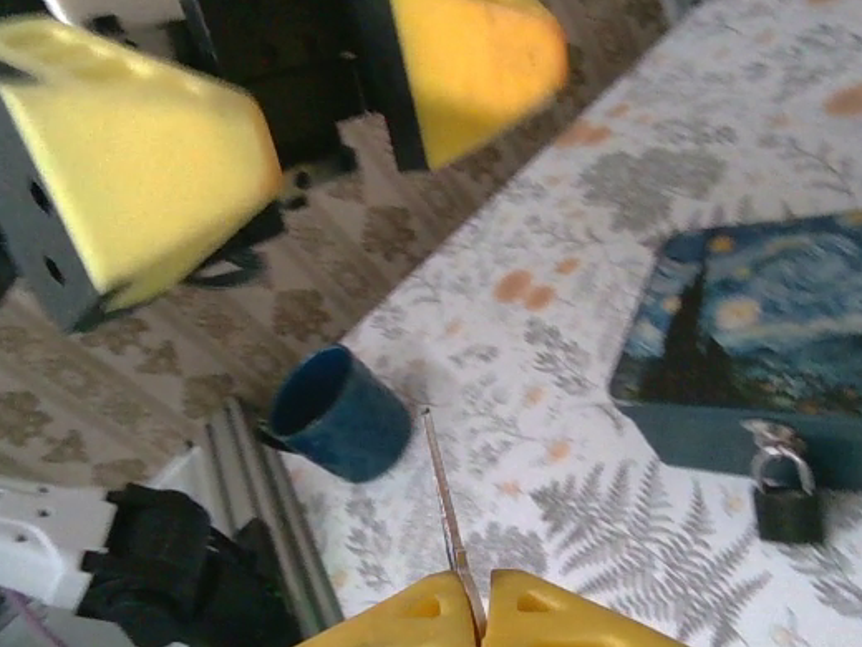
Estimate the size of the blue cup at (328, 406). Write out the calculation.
Actual size ≈ 11.5 cm
Edges: (284, 383), (405, 448)
Apparent size = √((405 − 284)² + (448 − 383)²) = 137 px
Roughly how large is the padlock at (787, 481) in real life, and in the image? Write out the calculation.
Actual size ≈ 4.9 cm
Edges: (787, 445), (787, 543)
Apparent size = 543 − 445 = 98 px
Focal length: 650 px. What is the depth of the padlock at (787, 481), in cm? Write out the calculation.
Distance from the camera = focal length × actual size ÷ apparent size = 650 × 4.9 ÷ 98 = 32.5 cm
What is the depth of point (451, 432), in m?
0.520
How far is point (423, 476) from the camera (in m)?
0.507
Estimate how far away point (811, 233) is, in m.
0.344
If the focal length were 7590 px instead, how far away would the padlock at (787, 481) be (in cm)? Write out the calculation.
Distance from the camera = focal length × actual size ÷ apparent size = 7590 × 4.9 ÷ 98 = 379.5 cm
